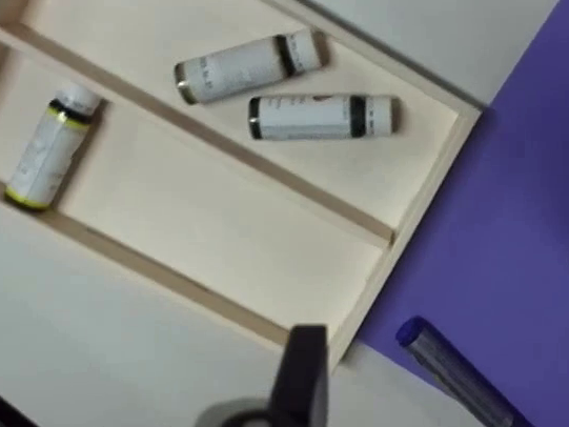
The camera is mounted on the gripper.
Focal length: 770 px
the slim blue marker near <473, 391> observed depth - 44.9 cm.
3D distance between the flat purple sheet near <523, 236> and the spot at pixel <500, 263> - 2.1 cm.
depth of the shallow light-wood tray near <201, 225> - 47.1 cm.
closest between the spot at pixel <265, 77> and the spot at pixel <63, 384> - The spot at pixel <265, 77>.
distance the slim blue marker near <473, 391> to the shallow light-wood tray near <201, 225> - 19.1 cm.
